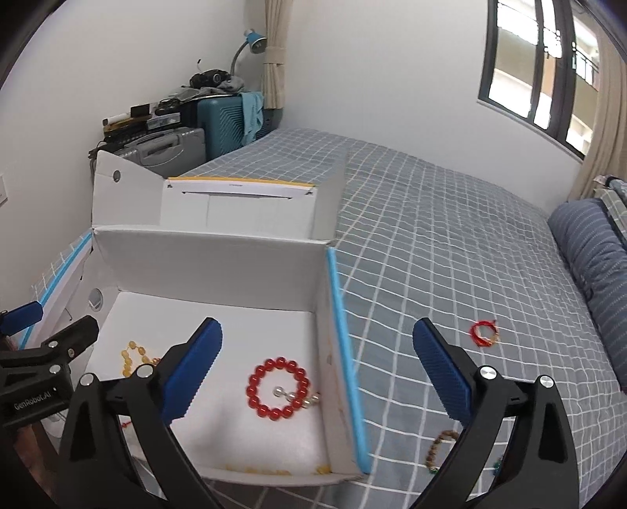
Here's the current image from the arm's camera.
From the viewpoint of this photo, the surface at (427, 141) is 97.6 cm away.
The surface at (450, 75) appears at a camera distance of 75.1 cm.
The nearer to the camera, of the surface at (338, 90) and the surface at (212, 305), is the surface at (212, 305).
